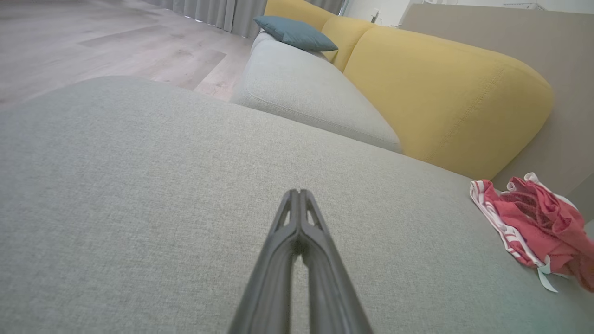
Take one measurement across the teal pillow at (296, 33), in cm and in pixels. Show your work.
True size ≈ 65.3 cm
Endpoints: (254, 18), (337, 48)
Size in the image = √((337 - 254)² + (48 - 18)²) = 88 px
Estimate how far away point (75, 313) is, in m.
0.127
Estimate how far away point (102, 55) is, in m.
1.209
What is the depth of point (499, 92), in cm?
57.8
